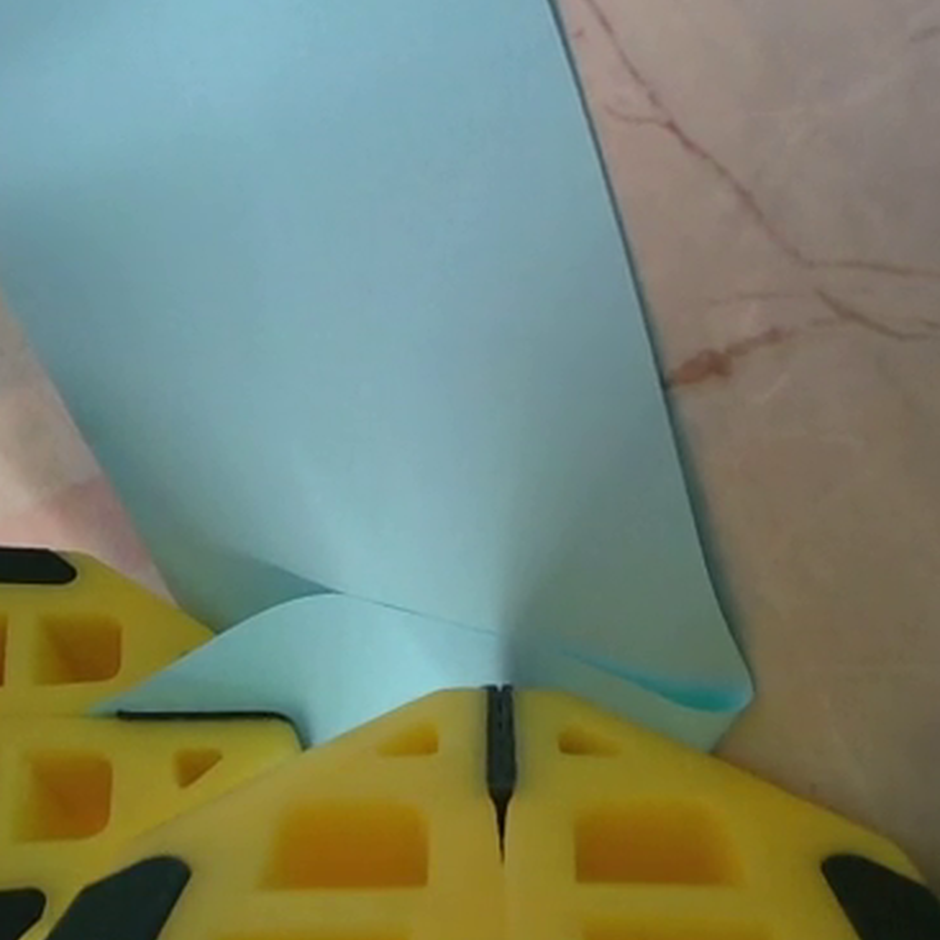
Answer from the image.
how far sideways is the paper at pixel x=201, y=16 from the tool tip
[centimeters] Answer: 2.7 centimeters to the left
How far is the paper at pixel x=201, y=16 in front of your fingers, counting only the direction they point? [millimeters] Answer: 24 millimeters
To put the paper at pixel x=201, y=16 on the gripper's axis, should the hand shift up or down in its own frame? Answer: up
